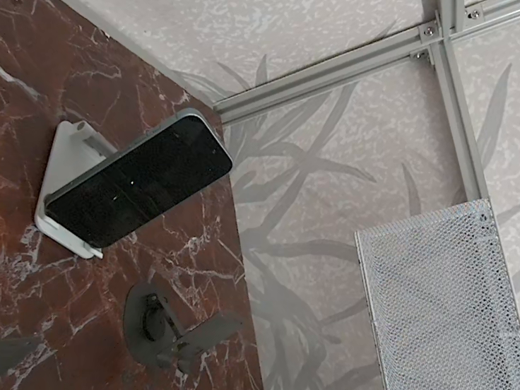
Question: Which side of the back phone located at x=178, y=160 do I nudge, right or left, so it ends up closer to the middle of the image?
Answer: left

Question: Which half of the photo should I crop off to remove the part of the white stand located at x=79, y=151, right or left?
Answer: left

